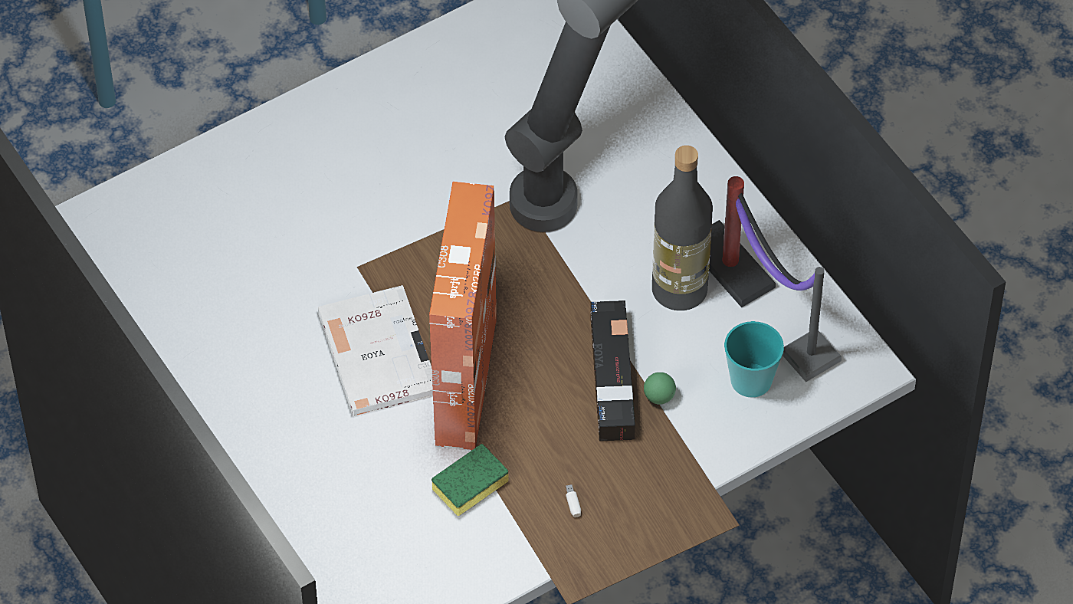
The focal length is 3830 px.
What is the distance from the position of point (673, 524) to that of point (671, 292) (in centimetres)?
34.2

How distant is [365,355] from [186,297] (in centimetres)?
26.7

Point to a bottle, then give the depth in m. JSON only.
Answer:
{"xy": [682, 237], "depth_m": 5.030}

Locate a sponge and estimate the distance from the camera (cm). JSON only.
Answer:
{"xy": [470, 479], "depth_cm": 498.6}

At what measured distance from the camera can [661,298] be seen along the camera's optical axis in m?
5.163

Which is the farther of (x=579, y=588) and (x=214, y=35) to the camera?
(x=214, y=35)

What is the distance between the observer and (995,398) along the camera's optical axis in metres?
5.922

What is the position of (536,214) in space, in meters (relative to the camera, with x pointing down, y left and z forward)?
(-0.119, 0.001, 5.218)

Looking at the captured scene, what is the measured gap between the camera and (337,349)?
5.115 meters

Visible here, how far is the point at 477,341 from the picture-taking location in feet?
16.069

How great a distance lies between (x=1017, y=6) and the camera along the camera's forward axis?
20.878ft

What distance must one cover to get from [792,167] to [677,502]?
64.7 centimetres

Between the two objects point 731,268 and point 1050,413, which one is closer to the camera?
point 731,268

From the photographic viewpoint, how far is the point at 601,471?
5.024 meters

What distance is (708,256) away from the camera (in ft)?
16.755

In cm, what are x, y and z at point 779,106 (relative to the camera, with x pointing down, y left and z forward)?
(-27.4, -33.9, 536.5)

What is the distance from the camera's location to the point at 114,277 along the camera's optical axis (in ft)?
17.070

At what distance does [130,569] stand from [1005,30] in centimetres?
182.3
